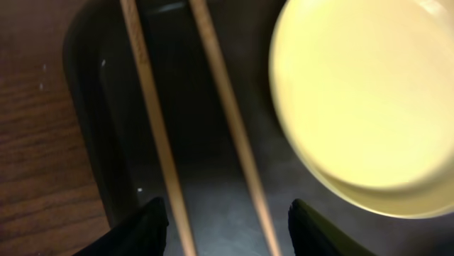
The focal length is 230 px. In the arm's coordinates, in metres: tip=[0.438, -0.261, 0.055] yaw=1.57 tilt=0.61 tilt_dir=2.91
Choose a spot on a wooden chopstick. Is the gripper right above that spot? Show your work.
Wooden chopstick: at (179, 215)
Spot straight below the gripper: (213, 192)
Error right in the image: about -0.022 m
Error up in the image: about -0.014 m
Image right, in the arm's axes = (cos(yaw), sin(yaw)) = (cos(1.57), sin(1.57)) = (0.001, 1.000)
Image up, in the arm's axes = (-sin(yaw), cos(yaw)) = (-1.000, 0.001)
Move = error right * image right + error up * image up = -0.022 * (0.001, 1.000) + (-0.014) * (-1.000, 0.001) = (0.014, -0.022) m
Goal = tip + move = (0.438, -0.261) + (0.014, -0.022) = (0.452, -0.283) m
Distance to move = sqrt(0.014^2 + (-0.022)^2) = 0.026 m
Lined up (within 0.02 m)? 0.026 >= 0.02, so no
